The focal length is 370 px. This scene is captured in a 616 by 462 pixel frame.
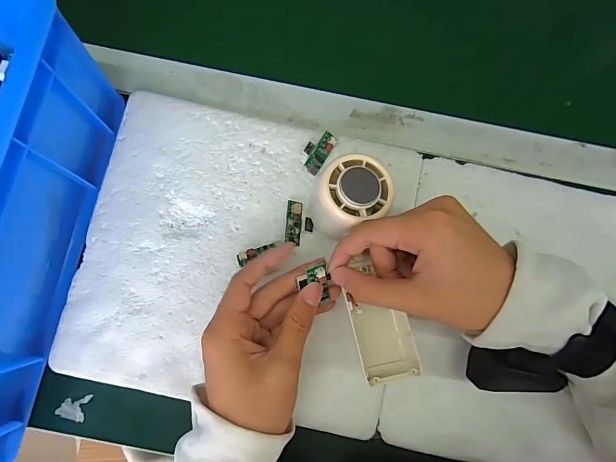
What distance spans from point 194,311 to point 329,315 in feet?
0.371

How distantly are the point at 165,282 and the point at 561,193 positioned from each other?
0.362 m

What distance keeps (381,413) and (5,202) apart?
1.009 ft

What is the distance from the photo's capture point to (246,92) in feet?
1.168

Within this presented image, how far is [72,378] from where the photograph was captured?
296 mm

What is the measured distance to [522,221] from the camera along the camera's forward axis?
13.46 inches

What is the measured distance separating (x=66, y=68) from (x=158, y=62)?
0.380 feet

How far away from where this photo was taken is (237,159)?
33.1 centimetres

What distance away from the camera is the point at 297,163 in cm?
33.3

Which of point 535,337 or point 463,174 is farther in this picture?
point 463,174

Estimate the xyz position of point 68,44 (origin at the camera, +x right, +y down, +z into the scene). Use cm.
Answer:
(-15.9, -12.3, 24.4)

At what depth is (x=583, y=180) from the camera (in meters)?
0.362

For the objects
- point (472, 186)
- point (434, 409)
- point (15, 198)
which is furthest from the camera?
point (472, 186)

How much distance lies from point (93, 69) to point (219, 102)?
107 millimetres

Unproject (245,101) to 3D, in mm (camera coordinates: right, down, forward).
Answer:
(-60, -123, 355)

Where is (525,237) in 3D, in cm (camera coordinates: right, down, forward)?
(19.2, 0.6, 33.9)

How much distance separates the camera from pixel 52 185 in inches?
10.46

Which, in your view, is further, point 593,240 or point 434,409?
point 593,240

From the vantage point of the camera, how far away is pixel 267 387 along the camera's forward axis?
9.29 inches

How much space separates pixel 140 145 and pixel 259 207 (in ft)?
0.392

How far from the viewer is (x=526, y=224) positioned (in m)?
0.342

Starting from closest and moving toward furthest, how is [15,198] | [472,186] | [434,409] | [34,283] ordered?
[15,198] → [34,283] → [434,409] → [472,186]
